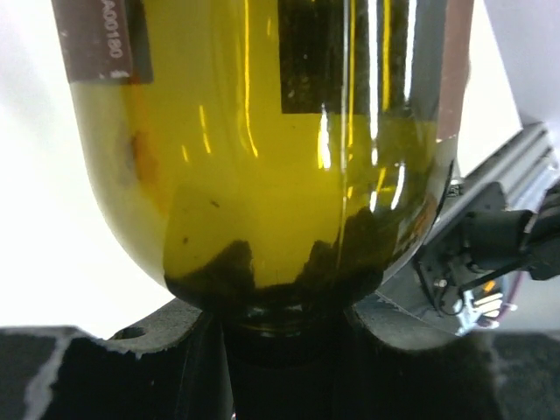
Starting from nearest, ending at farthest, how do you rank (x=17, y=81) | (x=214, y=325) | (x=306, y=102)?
(x=306, y=102)
(x=214, y=325)
(x=17, y=81)

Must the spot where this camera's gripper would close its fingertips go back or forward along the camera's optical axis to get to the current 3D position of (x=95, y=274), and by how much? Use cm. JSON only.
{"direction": "forward", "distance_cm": 6.0}

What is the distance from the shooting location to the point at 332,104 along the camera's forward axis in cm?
6.4

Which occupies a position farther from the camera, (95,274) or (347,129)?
(95,274)

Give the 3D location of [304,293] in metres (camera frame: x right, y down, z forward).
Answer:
(0.005, 0.017, 0.077)

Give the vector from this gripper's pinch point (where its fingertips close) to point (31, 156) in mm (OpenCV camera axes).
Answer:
(-130, -47, 49)

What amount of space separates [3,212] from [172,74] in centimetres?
17.5

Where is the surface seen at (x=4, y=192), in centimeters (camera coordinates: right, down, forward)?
(-13.8, -0.9, 19.0)

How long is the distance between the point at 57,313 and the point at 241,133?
7.26 inches

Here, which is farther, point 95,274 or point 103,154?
point 95,274

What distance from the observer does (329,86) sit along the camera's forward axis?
6.3 cm

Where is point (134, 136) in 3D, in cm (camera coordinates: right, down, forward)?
(-2.7, -1.4, 7.0)

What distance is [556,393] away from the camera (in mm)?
31

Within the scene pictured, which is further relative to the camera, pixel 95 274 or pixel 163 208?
pixel 95 274

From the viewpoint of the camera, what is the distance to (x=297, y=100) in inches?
2.48

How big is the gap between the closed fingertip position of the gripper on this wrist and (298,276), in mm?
74

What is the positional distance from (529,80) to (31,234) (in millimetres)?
670

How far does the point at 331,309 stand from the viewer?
0.083 meters

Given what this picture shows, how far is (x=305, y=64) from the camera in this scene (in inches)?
2.41

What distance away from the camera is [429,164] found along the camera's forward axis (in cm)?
7.7

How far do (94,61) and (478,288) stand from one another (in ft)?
1.435

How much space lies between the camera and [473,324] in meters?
0.413

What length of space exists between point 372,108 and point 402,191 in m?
0.019

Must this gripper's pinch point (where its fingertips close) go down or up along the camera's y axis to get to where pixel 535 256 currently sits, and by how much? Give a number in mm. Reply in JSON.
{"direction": "down", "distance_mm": 23}

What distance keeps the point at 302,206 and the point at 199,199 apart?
19 mm

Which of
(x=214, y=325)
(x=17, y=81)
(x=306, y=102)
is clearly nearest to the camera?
(x=306, y=102)

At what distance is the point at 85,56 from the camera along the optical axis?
0.231 feet
